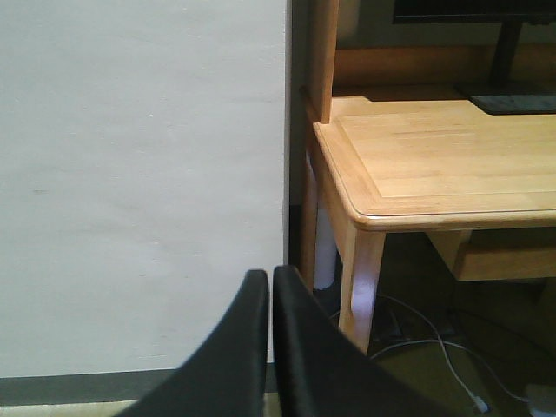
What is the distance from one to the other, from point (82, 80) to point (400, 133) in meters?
0.522

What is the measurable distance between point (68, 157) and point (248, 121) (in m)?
0.322

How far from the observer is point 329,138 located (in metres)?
0.707

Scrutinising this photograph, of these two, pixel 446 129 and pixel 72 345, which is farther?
pixel 72 345

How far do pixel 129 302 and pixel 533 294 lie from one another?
1284 millimetres

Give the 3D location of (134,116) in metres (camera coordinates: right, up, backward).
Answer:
(-0.227, 0.124, -0.725)

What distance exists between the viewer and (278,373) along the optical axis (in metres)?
0.091

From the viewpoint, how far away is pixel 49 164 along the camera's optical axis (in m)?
0.760

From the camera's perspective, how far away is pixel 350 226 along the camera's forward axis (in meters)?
0.549

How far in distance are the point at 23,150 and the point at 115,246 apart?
0.241m

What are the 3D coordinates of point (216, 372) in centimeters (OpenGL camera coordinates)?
(-0.8, -2.9, -6.9)

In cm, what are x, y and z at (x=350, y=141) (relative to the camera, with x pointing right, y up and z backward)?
(13.0, 8.0, -69.3)

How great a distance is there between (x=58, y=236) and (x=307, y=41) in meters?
0.615

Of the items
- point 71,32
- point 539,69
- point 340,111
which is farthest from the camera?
point 539,69

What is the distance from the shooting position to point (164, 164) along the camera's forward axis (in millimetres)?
773

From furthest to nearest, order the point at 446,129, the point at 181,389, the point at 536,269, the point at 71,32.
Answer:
the point at 446,129
the point at 71,32
the point at 536,269
the point at 181,389

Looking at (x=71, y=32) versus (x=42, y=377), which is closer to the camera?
(x=71, y=32)

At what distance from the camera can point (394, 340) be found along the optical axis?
4.179 feet

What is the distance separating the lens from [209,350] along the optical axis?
7.7 centimetres

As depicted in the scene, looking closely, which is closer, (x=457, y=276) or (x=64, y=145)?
(x=457, y=276)

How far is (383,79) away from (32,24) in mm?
671

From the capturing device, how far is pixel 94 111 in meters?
0.716

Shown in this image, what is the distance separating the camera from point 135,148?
2.478ft
